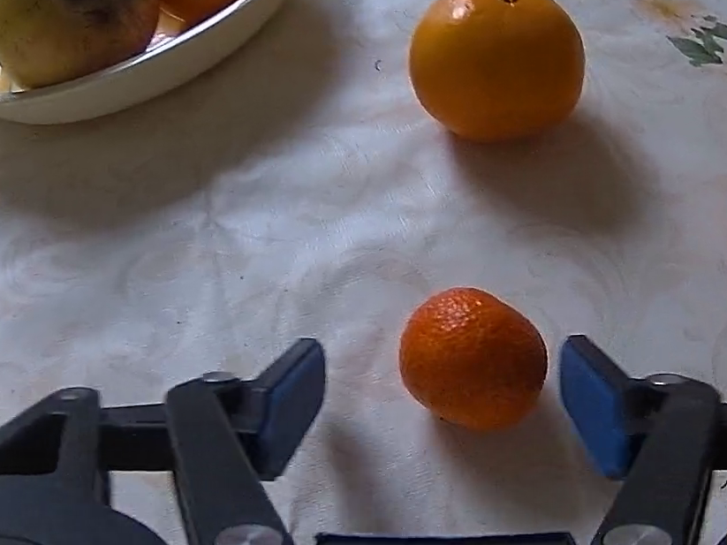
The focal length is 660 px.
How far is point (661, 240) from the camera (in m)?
0.191
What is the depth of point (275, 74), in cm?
25.0
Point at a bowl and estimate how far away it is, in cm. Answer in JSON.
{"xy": [259, 0], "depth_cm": 23.3}
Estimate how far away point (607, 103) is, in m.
0.232
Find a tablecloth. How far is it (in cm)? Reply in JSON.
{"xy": [232, 223], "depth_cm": 20.2}
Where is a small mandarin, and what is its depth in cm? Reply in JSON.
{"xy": [472, 357], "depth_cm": 14.1}
